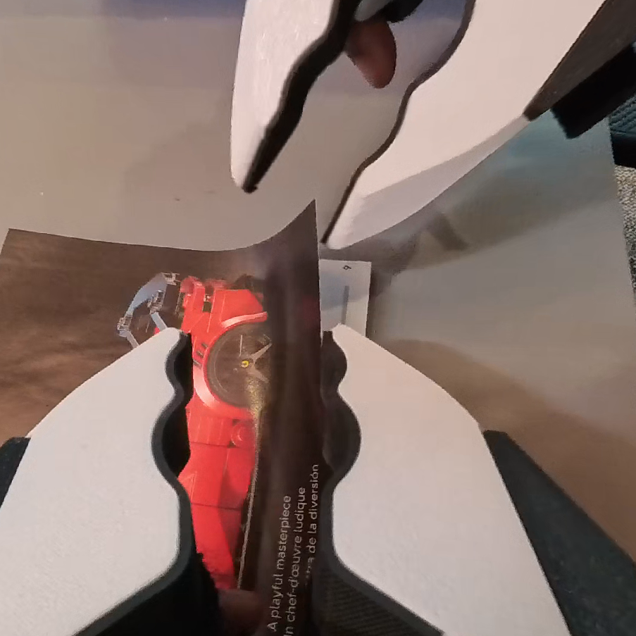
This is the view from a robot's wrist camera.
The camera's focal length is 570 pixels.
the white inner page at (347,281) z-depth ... 0.192 m
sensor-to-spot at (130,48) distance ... 0.250 m
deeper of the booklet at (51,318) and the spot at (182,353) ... the booklet at (51,318)
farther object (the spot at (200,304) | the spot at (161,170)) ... the spot at (161,170)
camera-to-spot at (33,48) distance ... 0.250 m
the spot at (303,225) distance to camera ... 0.202 m
